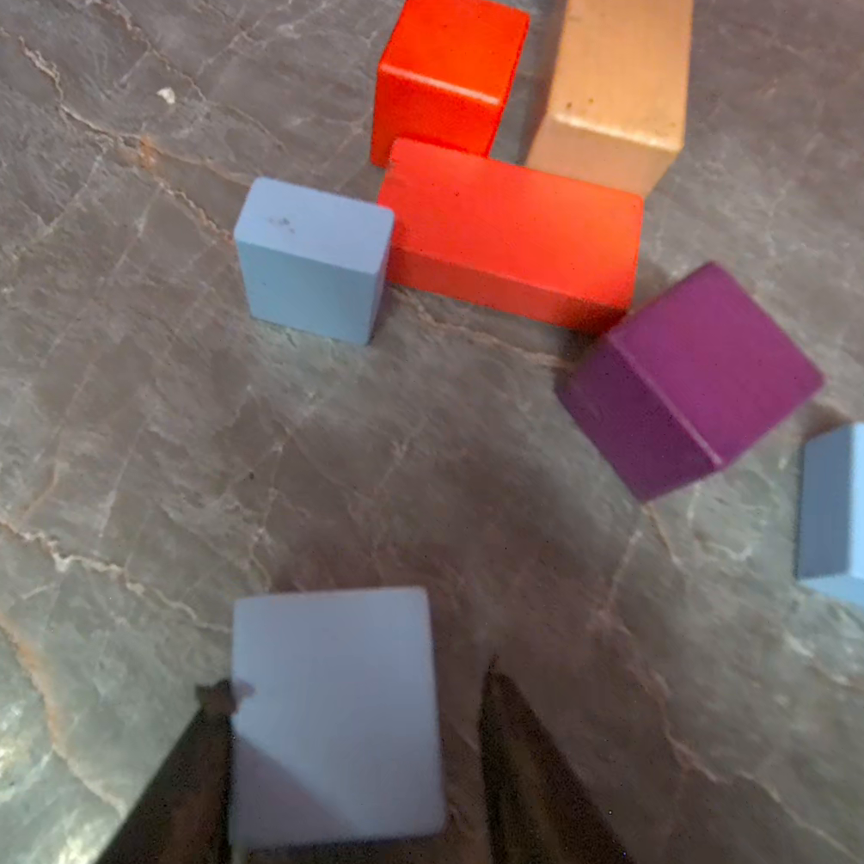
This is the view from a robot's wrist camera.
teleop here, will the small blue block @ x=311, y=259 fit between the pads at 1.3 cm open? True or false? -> false
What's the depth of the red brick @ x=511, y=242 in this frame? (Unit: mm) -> Approximately 128 mm.
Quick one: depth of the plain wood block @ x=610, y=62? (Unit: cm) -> Close to 12.9 cm.
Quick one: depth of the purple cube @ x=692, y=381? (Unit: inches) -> I'd say 4.0 in.
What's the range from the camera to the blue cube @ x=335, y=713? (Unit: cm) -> The blue cube @ x=335, y=713 sits about 8.1 cm away.
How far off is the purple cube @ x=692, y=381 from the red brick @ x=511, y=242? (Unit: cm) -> Just about 4.6 cm.
